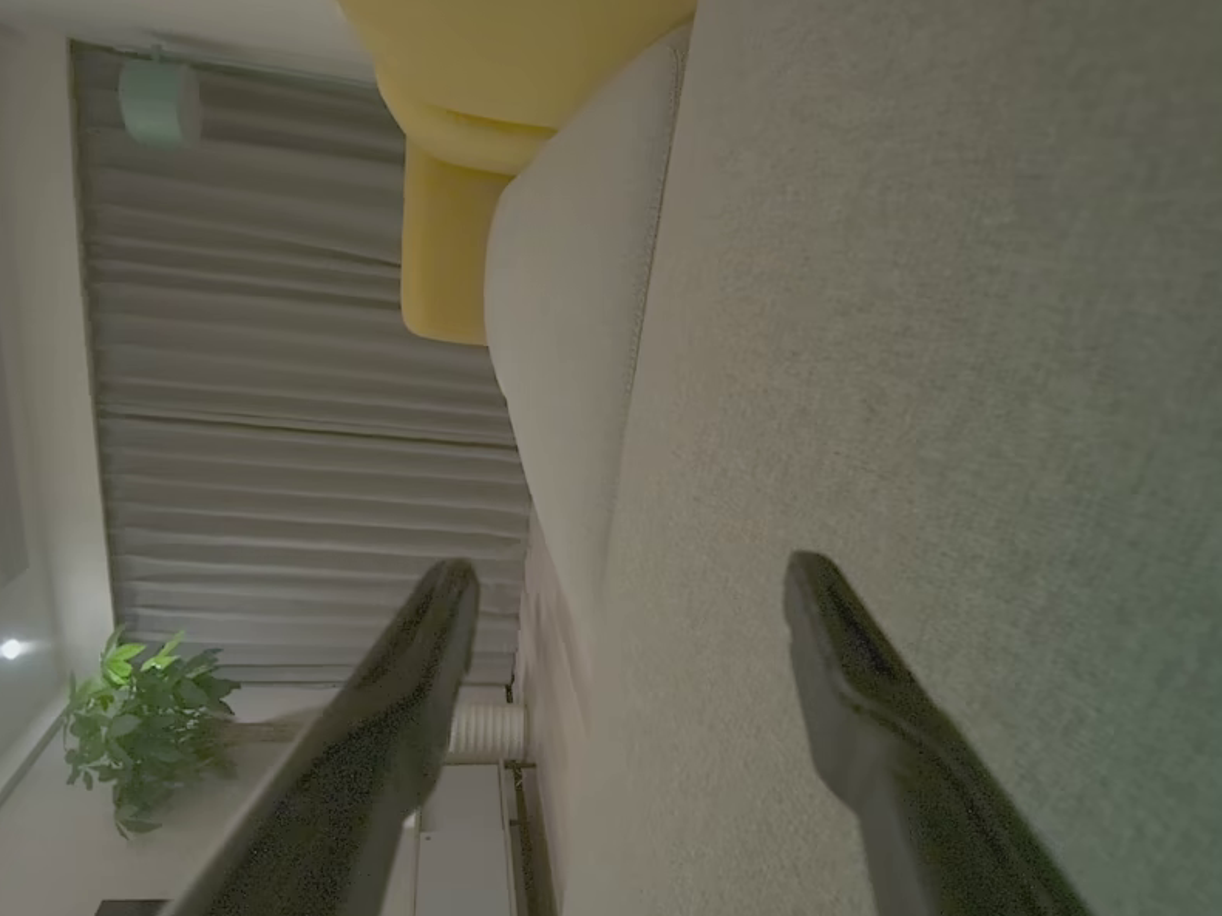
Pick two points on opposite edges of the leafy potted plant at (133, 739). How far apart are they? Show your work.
Real size ≈ 77.9 cm
Endpoints: (87, 787), (215, 655)
Size in the image = sqrt((215 - 87)^2 + (787 - 655)^2) = 184 px
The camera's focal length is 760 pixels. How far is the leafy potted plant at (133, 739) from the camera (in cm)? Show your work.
Distance = focal length * real size / size in the image = 760 * 77.9 / 184 = 321.8 cm
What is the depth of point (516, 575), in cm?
422.1
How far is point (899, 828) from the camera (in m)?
0.07
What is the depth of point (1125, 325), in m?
0.12
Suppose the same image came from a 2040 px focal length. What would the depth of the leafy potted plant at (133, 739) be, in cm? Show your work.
Distance = focal length * real size / size in the image = 2040 * 77.9 / 184 = 863.7 cm
